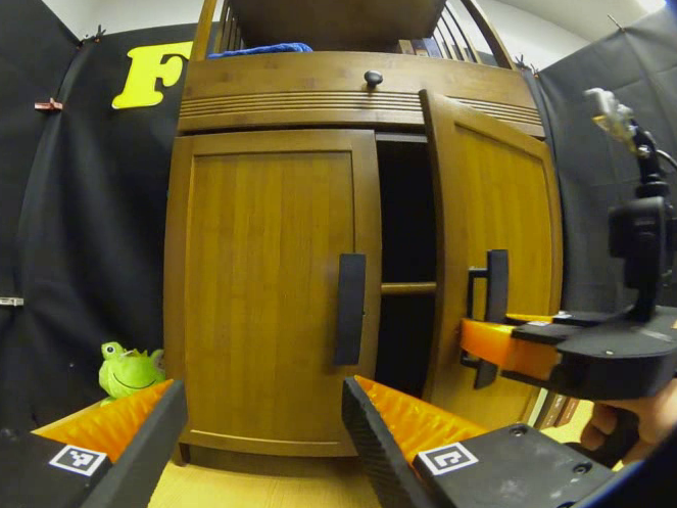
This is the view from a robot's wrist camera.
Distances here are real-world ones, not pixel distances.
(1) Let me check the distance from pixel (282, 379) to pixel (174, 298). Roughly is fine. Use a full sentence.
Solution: The actual distance between pixel (282, 379) and pixel (174, 298) is close to 193 mm.
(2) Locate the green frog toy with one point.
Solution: (129, 368)
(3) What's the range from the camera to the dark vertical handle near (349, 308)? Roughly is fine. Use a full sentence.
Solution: From the viewpoint of this photo, the dark vertical handle near (349, 308) is 378 mm away.
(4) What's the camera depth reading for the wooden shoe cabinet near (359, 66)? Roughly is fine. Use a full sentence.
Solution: From where the picture was taken, the wooden shoe cabinet near (359, 66) is about 426 mm away.
